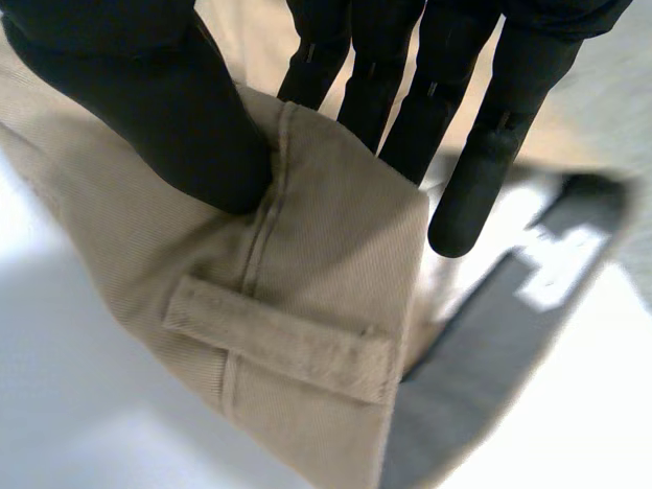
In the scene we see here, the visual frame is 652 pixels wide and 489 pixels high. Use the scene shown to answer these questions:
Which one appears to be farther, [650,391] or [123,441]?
[650,391]

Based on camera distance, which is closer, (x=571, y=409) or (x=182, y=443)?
(x=182, y=443)

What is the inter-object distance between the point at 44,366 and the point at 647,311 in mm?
723

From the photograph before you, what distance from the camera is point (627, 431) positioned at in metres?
0.50

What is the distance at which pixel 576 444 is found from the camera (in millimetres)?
452

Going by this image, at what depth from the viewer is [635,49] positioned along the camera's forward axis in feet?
1.68

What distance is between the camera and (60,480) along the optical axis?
0.810 feet

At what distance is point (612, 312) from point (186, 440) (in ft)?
1.81

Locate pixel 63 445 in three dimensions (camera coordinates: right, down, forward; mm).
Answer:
(-162, 124, 251)

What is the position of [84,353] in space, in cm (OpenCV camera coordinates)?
(-15.6, 7.1, 26.3)

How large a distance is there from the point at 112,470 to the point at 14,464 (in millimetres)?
53

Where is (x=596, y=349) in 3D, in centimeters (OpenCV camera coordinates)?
(33.7, 13.1, 51.0)

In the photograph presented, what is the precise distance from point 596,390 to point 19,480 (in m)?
0.56

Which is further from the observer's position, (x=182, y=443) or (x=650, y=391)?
(x=650, y=391)

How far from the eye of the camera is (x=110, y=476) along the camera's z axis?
25.8 centimetres

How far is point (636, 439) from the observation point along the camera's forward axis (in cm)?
50.1

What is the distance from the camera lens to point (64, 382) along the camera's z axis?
256 millimetres

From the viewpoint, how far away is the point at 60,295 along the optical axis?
263mm

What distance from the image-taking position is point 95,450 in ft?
0.84

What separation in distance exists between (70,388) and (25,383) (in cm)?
2.4

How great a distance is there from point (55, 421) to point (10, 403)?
0.03 meters
